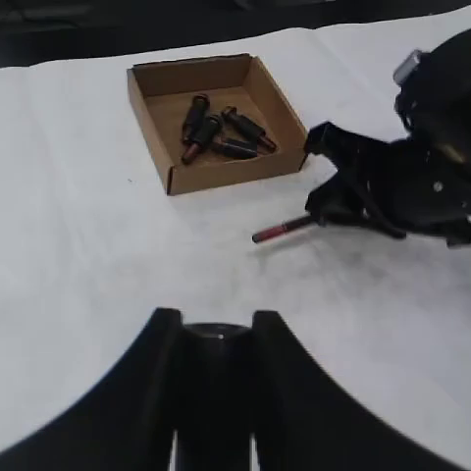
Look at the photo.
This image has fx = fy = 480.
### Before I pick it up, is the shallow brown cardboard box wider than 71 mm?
yes

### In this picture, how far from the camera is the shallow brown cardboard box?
583 mm

